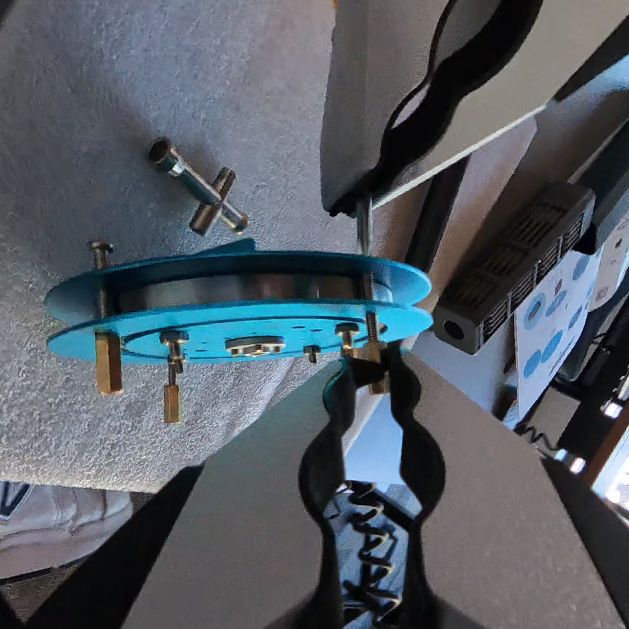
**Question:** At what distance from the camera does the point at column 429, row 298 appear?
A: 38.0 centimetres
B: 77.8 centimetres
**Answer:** A

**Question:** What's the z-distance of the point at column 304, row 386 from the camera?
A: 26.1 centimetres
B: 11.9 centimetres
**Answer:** B

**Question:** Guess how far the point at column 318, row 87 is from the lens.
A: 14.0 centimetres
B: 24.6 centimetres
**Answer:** B

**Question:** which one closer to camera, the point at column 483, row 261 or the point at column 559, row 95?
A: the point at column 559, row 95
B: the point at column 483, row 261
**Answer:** A

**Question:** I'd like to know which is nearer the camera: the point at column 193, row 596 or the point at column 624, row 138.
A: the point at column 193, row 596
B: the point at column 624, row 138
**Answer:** A

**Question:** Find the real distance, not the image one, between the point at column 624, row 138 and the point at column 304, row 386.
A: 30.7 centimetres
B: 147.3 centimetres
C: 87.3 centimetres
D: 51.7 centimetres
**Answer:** D

